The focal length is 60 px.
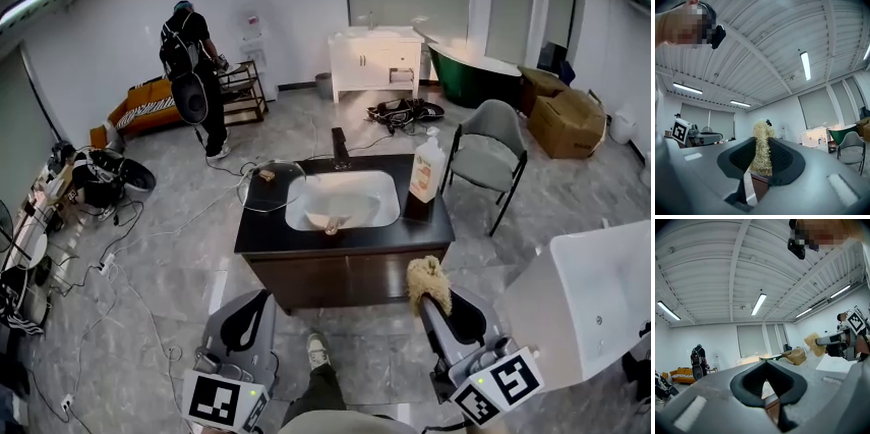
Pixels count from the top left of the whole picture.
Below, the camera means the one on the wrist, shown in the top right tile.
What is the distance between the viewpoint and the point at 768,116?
3809 millimetres

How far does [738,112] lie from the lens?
4.69m

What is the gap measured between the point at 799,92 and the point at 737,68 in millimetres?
2940

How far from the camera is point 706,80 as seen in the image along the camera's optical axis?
5.459ft

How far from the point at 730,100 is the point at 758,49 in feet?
10.10

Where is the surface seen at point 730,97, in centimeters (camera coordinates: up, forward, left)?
(51.3, 307.7, 169.7)

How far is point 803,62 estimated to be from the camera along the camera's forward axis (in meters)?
1.18

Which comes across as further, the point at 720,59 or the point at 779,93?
the point at 779,93

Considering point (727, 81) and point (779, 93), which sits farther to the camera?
point (779, 93)

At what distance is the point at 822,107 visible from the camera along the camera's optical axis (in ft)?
7.30

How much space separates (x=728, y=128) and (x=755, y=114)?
2150mm

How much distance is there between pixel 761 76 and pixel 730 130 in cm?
401.7

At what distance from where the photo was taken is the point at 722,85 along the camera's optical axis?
2.09m

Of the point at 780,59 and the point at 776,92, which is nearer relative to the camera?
the point at 780,59

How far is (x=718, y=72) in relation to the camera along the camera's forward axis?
1.51 meters

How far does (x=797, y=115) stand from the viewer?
9.249 ft

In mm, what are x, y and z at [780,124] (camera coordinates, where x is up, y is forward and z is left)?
(-930, 3247, -949)

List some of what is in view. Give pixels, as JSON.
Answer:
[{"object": "scrubber", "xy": [762, 147]}]
